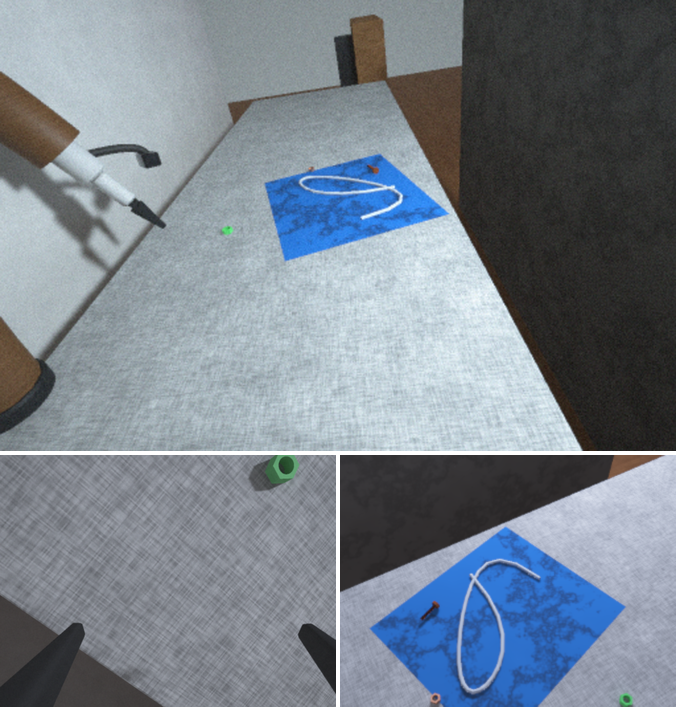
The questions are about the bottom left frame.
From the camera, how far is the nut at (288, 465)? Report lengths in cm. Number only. 13.4
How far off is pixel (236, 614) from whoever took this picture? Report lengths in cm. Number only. 14.3
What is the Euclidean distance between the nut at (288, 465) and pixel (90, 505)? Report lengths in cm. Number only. 13.0
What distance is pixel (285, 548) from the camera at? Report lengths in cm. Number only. 14.4
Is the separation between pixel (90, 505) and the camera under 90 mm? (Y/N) N
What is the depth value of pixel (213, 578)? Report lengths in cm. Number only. 13.8
